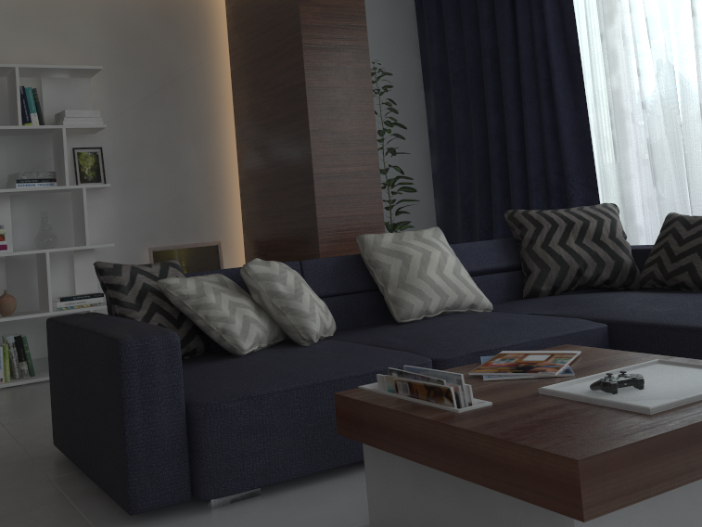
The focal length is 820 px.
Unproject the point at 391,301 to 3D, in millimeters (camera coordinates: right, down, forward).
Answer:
(169, 152, 3437)

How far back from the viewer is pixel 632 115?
15.6ft

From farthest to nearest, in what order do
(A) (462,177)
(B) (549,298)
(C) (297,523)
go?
1. (A) (462,177)
2. (B) (549,298)
3. (C) (297,523)

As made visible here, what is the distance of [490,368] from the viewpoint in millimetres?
2143

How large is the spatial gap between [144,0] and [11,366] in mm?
2446

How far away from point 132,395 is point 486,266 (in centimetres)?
218

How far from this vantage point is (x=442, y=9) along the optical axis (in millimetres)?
5966

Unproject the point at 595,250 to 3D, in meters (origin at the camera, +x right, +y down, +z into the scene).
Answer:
(1.18, -0.07, 3.97)

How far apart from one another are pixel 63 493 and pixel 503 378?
1448 mm

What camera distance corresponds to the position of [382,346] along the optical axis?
302 cm

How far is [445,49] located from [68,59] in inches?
108

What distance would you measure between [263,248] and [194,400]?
2.94 metres

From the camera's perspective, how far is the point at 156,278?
9.88 feet

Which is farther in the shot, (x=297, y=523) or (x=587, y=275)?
(x=587, y=275)

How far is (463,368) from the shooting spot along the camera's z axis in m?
2.24

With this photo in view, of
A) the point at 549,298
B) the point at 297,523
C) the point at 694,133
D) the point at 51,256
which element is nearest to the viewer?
the point at 297,523

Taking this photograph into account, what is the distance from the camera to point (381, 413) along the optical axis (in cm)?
189

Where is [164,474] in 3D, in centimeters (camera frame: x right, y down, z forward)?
(-50, 57, 230)

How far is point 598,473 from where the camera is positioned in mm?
1415

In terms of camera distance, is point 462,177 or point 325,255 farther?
point 462,177

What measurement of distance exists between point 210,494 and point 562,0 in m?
3.91

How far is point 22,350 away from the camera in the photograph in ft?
15.5

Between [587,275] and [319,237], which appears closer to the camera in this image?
[587,275]
